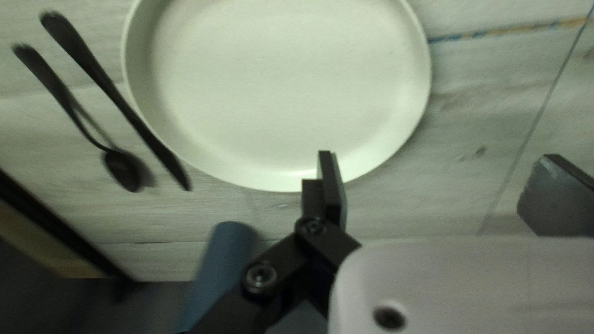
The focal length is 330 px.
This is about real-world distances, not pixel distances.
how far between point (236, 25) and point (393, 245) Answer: 230 millimetres
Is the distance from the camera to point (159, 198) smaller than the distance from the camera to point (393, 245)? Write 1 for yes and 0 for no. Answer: 0
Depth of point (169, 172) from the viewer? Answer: 405 millimetres
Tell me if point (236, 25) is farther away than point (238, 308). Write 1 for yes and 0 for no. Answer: 1
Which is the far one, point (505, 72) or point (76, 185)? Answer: point (76, 185)
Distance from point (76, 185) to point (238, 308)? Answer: 452 millimetres
